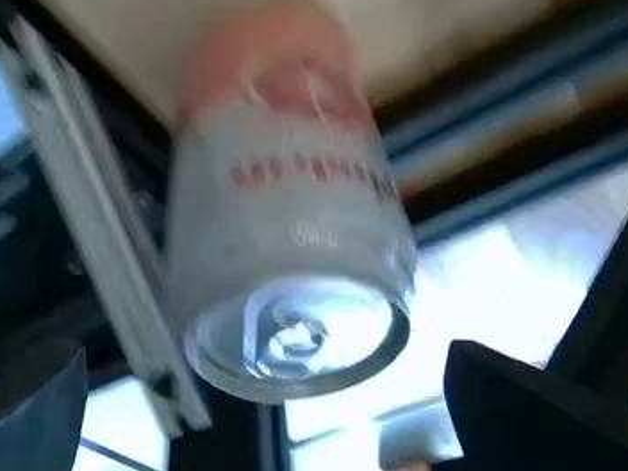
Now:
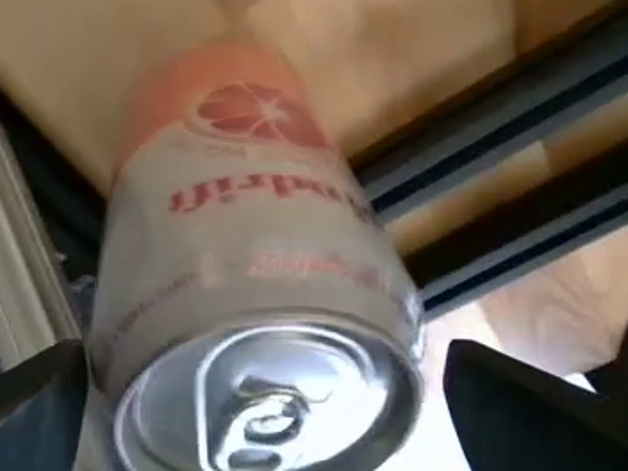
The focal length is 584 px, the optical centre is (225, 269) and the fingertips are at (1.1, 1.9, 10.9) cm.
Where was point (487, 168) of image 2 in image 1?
[516, 109]
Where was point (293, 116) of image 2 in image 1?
[333, 86]
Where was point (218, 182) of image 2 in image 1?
[268, 161]
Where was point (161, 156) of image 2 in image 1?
[222, 126]
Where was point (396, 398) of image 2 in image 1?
[394, 333]
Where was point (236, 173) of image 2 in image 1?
[283, 153]
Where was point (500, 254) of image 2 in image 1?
[522, 184]
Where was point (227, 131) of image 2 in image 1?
[278, 110]
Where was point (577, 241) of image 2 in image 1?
[590, 176]
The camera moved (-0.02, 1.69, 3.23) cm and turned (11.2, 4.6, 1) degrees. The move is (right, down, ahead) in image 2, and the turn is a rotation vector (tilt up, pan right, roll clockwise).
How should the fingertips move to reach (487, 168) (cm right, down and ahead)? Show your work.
In image 1: (516, 109)
Lens distortion: small
Without the rotation = (516, 109) rotated by (-11.2, -4.6, -1) degrees = (449, 226)
Shift in y = 226 - 168 = 58 px
Pixels from centre = 226 - 269 = -43 px
Depth = (focal length × move down - pixels from centre × move ahead) / shift = (584 × 1.69 - (-43) × 3.23) / 58 = (986.96 - (-138.89)) / 58 = 1125.85 / 58 = 19.4 cm
Right of the camera = (x - centre x) × depth / focal length = (487 - 225) × 19.4 / 584 = 8.7 cm
Down from the camera = (y - centre y) × depth / focal length = (168 - 269) × 19.4 / 584 = -3.4 cm
Offset = (right, down, depth) - fingertips = (8.7, -3.4, 19.4) - (1.1, 1.9, 10.9) = (7.6, -5.3, 8.5) cm
Would closing now pinch that exact spot? no
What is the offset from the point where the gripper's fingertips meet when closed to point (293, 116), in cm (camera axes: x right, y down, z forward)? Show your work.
In image 1: (333, 86)
Lens distortion: small
Without the rotation = (333, 86) rotated by (-11.2, -4.6, -1) degrees = (280, 206)
Shift in y = 206 - 116 = 90 px
Pixels from centre = 206 - 269 = -63 px
Depth = (focal length × move down - pixels from centre × move ahead) / shift = (584 × 1.69 - (-63) × 3.23) / 90 = (986.96 - (-203.49)) / 90 = 1190.45 / 90 = 13.2 cm
Right of the camera = (x - centre x) × depth / focal length = (293 - 225) × 13.2 / 584 = 1.5 cm
Down from the camera = (y - centre y) × depth / focal length = (116 - 269) × 13.2 / 584 = -3.5 cm
Offset = (right, down, depth) - fingertips = (1.5, -3.5, 13.2) - (1.1, 1.9, 10.9) = (0.4, -5.4, 2.3) cm
Would closing now pinch that exact spot? no
